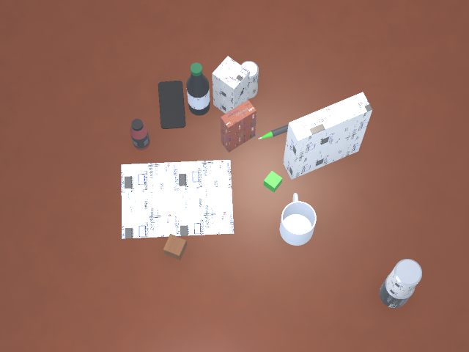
What's the camera depth reading for pixel [104, 181]?
2.51 m

Judging from the image, how far is the can seen at [404, 277] from the mug seen at [297, 222]?
0.38 m

How far does the mug seen at [297, 222] lie from the point of view of this shot?
2.47 m

what's the real distance the bottle seen at [139, 134] to pixel [290, 174]
0.42 m

